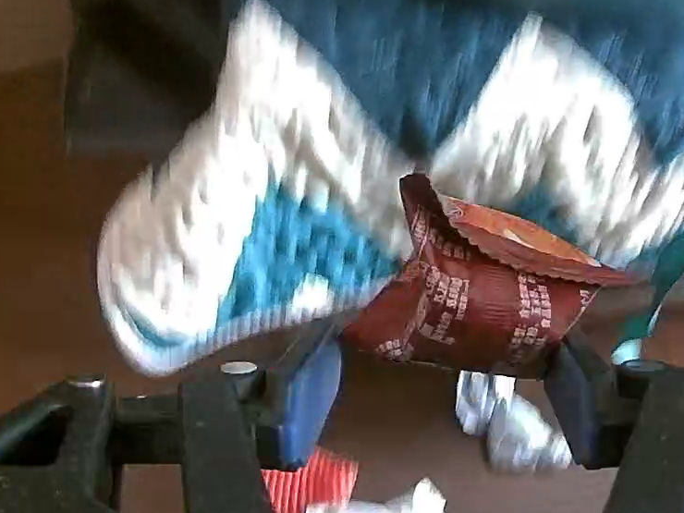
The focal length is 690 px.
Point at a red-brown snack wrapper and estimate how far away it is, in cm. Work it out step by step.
Position in the image: (485, 294)
Endpoints: (466, 370), (524, 221)
Apparent size = sqrt((524 - 466)**2 + (370 - 221)**2) = 160 px
Actual size ~ 3.2 cm
Distance = focal length * actual size / apparent size = 690 * 3.2 / 160 = 13.8 cm
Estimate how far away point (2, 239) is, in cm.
62.9
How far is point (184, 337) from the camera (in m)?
0.352
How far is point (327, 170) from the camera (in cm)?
32.7
